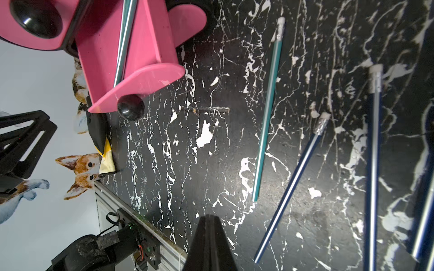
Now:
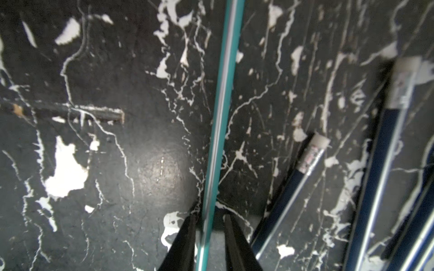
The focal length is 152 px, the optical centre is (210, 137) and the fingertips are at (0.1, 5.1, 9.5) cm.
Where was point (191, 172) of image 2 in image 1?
[256, 135]
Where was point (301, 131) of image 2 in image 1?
[315, 112]
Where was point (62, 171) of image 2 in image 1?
[203, 135]
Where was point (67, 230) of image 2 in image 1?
[200, 164]
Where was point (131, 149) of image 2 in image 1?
[230, 124]
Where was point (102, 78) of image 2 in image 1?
[223, 96]
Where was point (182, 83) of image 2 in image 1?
[253, 94]
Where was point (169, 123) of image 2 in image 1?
[247, 112]
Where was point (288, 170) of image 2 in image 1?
[309, 135]
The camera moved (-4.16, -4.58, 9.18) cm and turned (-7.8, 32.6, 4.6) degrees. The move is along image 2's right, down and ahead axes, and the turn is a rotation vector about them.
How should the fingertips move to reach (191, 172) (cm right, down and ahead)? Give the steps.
In image 1: (256, 135)
Lens distortion: small
Without the rotation = (256, 135) rotated by (7.8, -32.6, -4.6) degrees = (166, 113)
Shift in y = 113 - 172 = -59 px
Pixels from centre = 113 - 137 = -24 px
Depth = (focal length * move down - pixels from centre * move ahead) / shift = (152 * (-4.58) - (-24) * 9.18) / (-59) = (-696.16 - (-220.32)) / (-59) = -475.84 / (-59) = 8.1 cm
Right of the camera: about -1.0 cm
Down from the camera: about 1.7 cm
Offset = (right, down, depth) - fingertips = (-1.0, 1.7, 8.1) - (0.1, 5.1, 9.5) = (-1.1, -3.4, -1.4) cm
Would closing now pinch that exact spot? no
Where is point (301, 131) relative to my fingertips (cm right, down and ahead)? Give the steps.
In image 1: (315, 112)
Lens distortion: small
Without the rotation = (315, 112) rotated by (7.8, -32.6, -4.6) degrees = (214, 92)
Shift in x = 214 - 301 = -87 px
Pixels from centre = 214 - 210 = 4 px
Depth = (focal length * move right - pixels from centre * move ahead) / shift = (152 * (-4.16) - 4 * 9.18) / (-87) = (-632.32 - 36.72) / (-87) = -669.04 / (-87) = 7.7 cm
Right of the camera = (x - centre x) * depth / focal length = (301 - 210) * 7.7 / 152 = 4.6 cm
Down from the camera = (y - centre y) * depth / focal length = (131 - 137) * 7.7 / 152 = -0.3 cm
Offset = (right, down, depth) - fingertips = (4.6, -0.3, 7.7) - (0.1, 5.1, 9.5) = (4.5, -5.4, -1.8) cm
Would closing now pinch that exact spot? no
